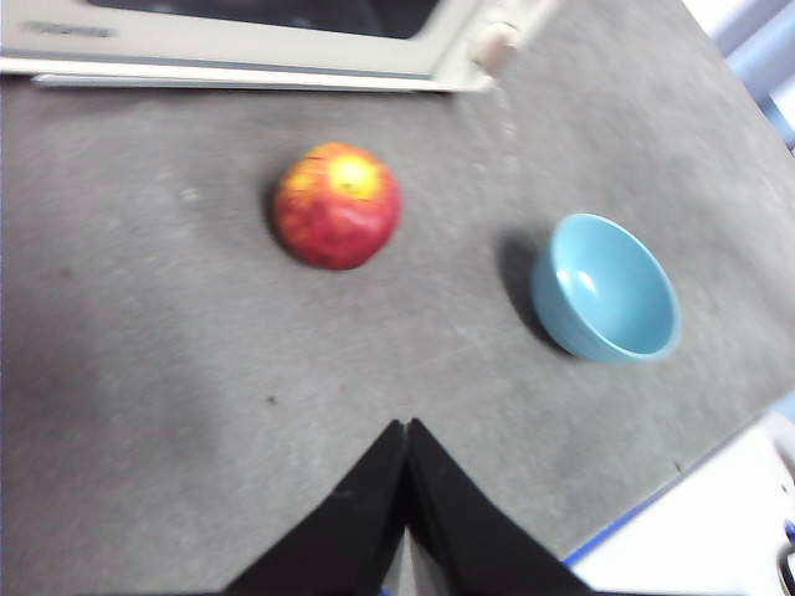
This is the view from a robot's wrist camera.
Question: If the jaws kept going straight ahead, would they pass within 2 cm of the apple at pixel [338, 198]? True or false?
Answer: false

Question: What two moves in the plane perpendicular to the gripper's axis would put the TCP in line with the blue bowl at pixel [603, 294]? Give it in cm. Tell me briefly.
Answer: Move the gripper 16.6 cm right and 9.5 cm down.

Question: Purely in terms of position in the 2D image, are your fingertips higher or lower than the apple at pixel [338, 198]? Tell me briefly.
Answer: The fingertips are lower in the 2D image.

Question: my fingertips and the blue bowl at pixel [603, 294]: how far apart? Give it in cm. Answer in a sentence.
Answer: The gap from the gripper tips to the blue bowl at pixel [603, 294] is around 39.7 cm.

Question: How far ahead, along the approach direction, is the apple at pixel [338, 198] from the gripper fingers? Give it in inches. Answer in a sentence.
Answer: Depth-wise, along the approach, the apple at pixel [338, 198] lies in front of the fingers by 8.5 in.

